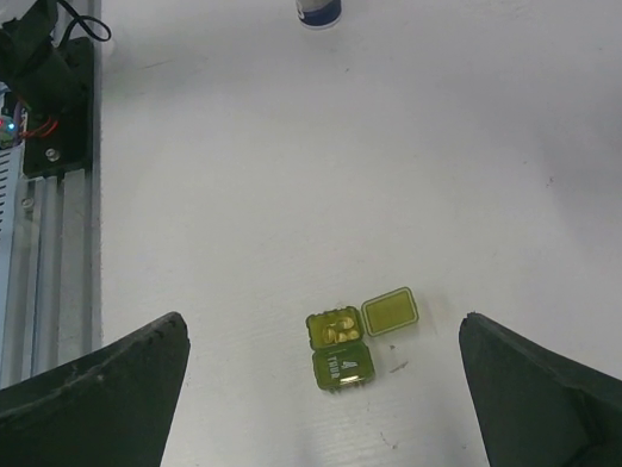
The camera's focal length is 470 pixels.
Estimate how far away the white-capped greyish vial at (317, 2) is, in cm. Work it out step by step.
True size ≈ 5.0 cm
Endpoints: (295, 4), (341, 0)
Size in the image = √((341 − 295)² + (4 − 0)²) = 46 px
Distance from the camera = focal length × true size ÷ size in the image = 470 × 5.0 ÷ 46 = 51.1 cm
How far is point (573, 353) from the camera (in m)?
0.340
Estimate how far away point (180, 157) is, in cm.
46.3
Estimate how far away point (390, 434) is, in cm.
33.0
